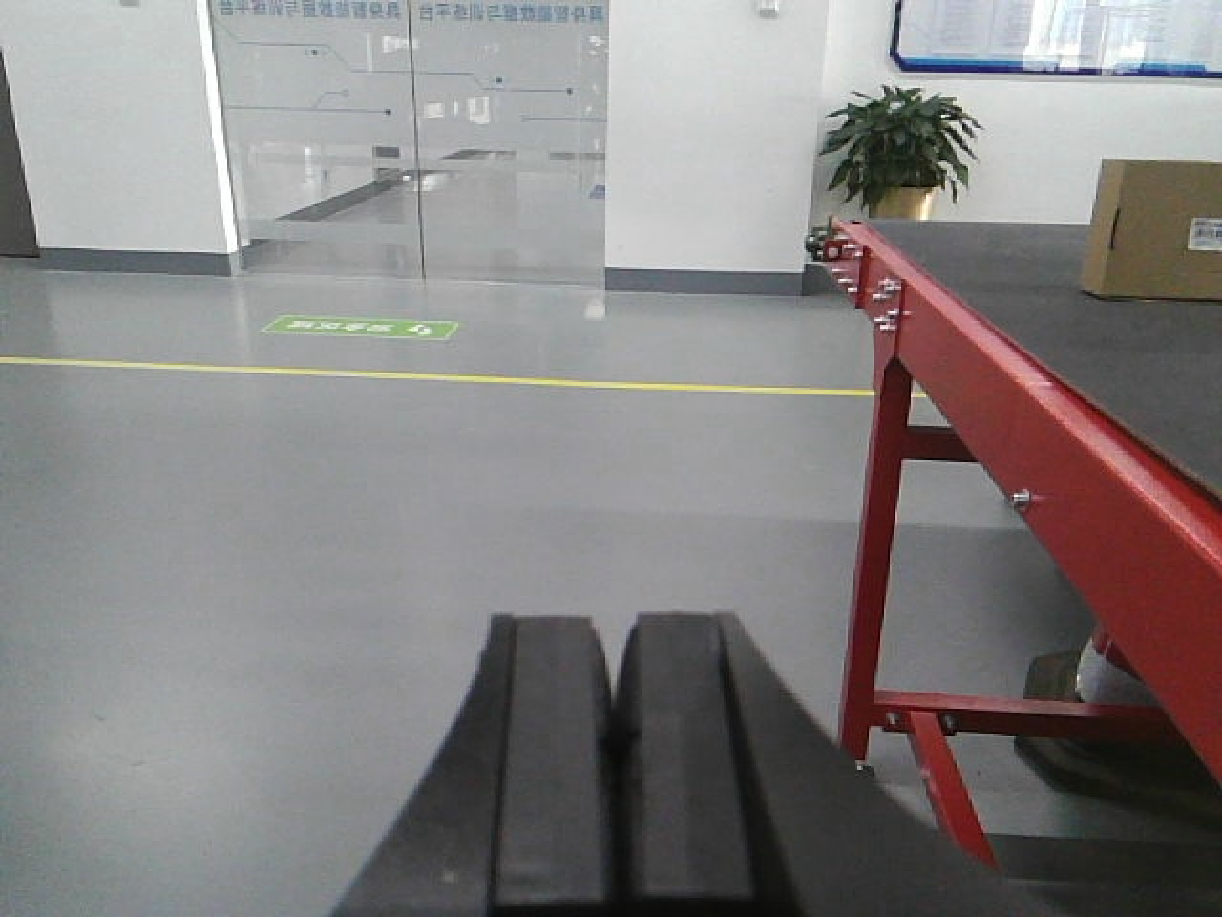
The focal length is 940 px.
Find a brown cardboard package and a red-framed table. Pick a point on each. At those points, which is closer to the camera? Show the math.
Brown cardboard package: at (1156, 228), depth ≈ 94.8 cm
Red-framed table: at (993, 409), depth ≈ 81.1 cm
Compare the depths: 81.1 < 94.8
Answer: red-framed table
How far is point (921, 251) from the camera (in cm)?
114.3
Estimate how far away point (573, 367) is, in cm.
328.6
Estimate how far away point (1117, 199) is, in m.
0.938
